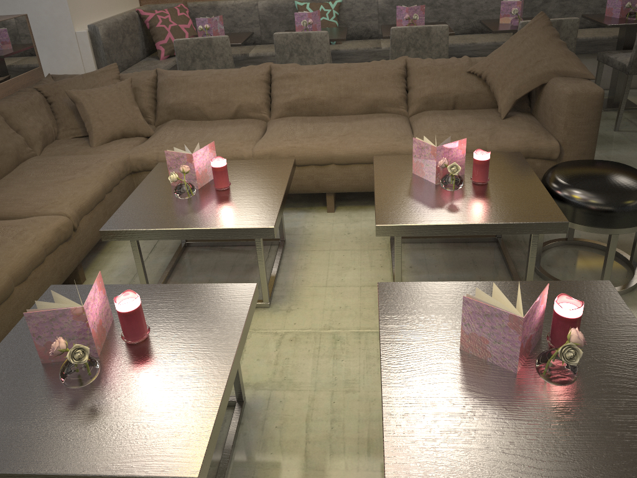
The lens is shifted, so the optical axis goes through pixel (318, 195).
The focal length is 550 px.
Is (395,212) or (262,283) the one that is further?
(262,283)

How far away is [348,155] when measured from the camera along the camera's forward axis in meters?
2.73

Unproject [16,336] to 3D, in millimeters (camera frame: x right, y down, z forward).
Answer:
(-824, 384, 1501)

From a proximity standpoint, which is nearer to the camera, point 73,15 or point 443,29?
point 443,29

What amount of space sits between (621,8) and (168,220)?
3.62 m

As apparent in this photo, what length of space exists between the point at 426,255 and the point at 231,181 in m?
0.94

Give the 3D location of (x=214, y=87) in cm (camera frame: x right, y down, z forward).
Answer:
(-60, -62, 316)

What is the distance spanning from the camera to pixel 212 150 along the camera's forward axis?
237 centimetres

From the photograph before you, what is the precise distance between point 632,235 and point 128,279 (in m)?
2.31

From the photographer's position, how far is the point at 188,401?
1.25 meters

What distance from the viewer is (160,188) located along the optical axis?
234 centimetres

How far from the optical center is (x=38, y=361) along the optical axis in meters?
1.40

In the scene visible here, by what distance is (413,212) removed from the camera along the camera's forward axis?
2.00 meters

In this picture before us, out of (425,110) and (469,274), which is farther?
(425,110)

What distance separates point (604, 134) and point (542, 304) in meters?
2.88

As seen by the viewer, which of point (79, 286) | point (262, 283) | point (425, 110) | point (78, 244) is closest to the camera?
point (79, 286)

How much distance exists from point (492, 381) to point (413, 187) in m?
1.06

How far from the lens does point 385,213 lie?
2.01 metres

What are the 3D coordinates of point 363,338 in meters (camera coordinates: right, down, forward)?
(0.17, 0.52, 2.02)

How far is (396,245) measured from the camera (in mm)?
2047

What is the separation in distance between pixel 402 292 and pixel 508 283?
0.31 meters

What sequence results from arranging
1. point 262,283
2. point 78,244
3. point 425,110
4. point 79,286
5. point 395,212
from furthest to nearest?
1. point 425,110
2. point 78,244
3. point 262,283
4. point 395,212
5. point 79,286

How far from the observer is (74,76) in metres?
3.13
